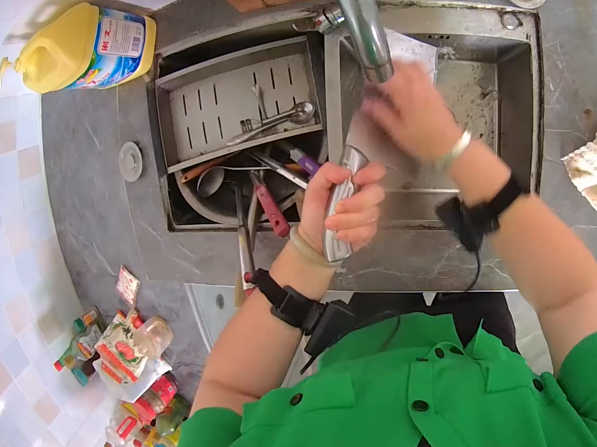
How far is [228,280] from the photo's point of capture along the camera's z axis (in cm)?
65.9

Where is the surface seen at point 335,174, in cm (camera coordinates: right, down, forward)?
(3.5, -4.8, 30.7)

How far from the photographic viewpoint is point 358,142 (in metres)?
0.35

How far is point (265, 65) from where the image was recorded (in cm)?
61.3

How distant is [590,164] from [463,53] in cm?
39.6

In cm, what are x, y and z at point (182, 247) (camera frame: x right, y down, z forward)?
(-25.9, 4.9, 66.7)

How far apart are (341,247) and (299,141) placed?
0.58 m

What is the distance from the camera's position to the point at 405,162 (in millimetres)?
347

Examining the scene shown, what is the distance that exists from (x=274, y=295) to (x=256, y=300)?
24mm

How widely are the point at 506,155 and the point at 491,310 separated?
0.34 metres

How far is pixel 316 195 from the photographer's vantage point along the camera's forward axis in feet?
1.07

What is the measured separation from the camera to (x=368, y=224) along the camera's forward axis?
0.30m

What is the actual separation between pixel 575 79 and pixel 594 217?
0.827 ft

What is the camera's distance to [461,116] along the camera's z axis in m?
0.60

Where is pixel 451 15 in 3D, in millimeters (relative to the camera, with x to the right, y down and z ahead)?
(219, -348, 393)

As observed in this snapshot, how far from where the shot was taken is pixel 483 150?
0.905 ft

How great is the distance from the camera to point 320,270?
34.2 cm
